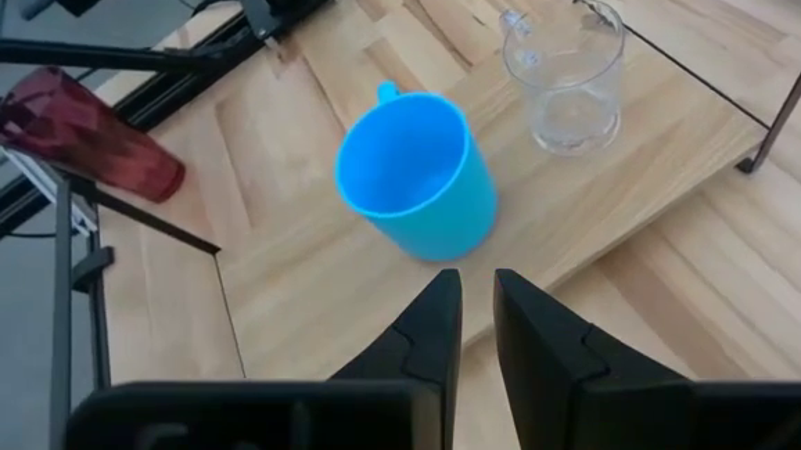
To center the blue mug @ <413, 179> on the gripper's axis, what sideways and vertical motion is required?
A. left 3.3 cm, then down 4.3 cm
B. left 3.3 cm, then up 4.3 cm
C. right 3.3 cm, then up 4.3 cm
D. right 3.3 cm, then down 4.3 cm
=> A. left 3.3 cm, then down 4.3 cm
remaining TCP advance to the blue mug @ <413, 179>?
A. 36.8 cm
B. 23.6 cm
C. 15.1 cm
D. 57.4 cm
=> B. 23.6 cm
